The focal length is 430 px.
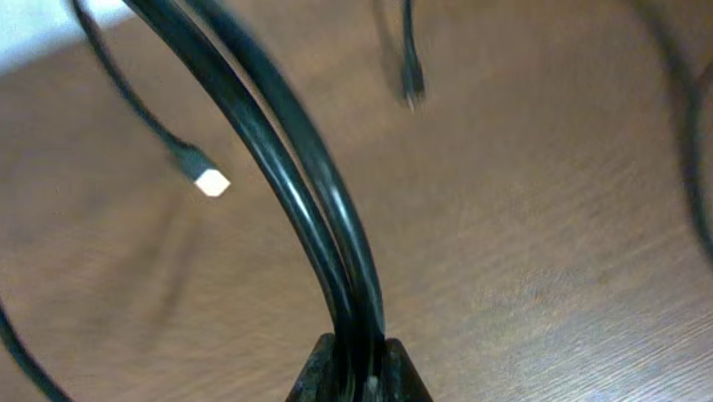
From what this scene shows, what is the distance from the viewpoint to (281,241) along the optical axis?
0.825ft

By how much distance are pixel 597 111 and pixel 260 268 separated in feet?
0.72

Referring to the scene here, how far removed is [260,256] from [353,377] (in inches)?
7.25

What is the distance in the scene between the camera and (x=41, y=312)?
25.4 cm

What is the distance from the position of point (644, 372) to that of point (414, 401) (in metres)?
0.23

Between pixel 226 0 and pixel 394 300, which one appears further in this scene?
pixel 226 0

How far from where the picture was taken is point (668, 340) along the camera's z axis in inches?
9.01

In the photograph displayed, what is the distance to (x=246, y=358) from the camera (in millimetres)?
242

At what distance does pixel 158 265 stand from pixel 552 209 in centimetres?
23.1

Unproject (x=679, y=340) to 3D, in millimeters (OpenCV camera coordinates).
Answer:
(177, 76, 229)

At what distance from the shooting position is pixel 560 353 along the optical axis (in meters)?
0.23

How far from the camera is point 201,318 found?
24.8 centimetres

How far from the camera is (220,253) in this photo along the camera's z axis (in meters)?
0.25

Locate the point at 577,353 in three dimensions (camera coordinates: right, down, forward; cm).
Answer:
(12.2, 8.4, 23.1)

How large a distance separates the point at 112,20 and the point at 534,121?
0.27 metres

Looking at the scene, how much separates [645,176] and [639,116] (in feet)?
0.12

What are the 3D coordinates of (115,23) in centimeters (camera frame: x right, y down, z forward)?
(-15.4, -11.3, 27.9)

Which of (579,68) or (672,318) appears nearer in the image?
(672,318)

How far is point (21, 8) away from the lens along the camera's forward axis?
25.0 cm

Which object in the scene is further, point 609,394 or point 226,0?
point 226,0

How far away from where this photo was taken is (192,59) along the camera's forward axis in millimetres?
73
